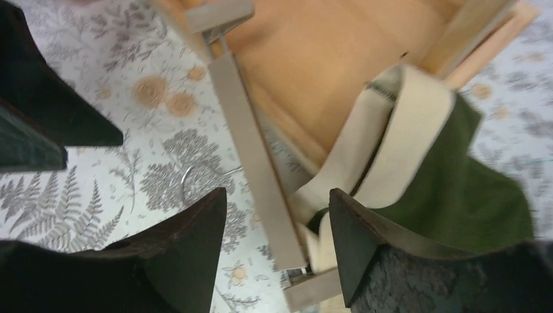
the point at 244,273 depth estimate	26 centimeters
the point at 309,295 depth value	23 centimeters
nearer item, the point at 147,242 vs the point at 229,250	The point at 147,242
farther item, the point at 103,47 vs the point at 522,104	The point at 103,47
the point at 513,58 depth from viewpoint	29 centimeters
